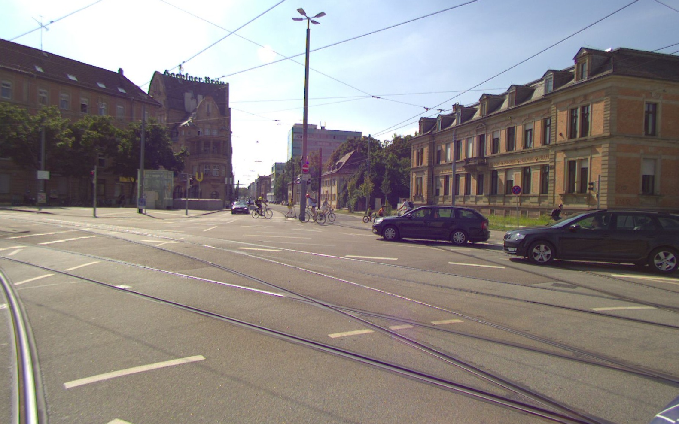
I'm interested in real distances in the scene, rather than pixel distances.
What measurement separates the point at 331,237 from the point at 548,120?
31205 mm

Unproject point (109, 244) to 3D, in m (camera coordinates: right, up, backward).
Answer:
(-6.88, -0.93, -12.56)

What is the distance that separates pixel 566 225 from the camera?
1116cm

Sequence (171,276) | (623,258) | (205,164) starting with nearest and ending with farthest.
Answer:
(171,276) < (623,258) < (205,164)

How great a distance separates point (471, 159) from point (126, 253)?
144 feet

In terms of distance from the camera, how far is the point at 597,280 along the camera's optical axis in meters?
8.72

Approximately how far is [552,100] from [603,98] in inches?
245

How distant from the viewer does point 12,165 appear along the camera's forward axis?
50163 mm

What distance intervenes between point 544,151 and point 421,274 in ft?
115

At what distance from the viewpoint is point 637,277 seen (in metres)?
9.32

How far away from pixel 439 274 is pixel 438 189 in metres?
52.2

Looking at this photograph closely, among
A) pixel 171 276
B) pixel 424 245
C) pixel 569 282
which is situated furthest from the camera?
pixel 424 245

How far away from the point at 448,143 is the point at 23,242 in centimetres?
5116

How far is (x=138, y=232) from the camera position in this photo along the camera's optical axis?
1685 centimetres

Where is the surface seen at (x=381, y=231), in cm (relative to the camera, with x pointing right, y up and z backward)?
(163, -74, -1688)

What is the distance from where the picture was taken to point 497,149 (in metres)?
46.8

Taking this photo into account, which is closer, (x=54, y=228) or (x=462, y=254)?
(x=462, y=254)

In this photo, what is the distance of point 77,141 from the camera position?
5227 cm

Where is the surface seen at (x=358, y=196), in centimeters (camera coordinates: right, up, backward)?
(323, 264, -7405)

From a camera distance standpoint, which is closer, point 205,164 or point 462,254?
point 462,254

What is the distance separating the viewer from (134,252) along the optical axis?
11.0 m

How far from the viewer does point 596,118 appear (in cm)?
3265

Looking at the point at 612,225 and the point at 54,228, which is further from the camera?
the point at 54,228
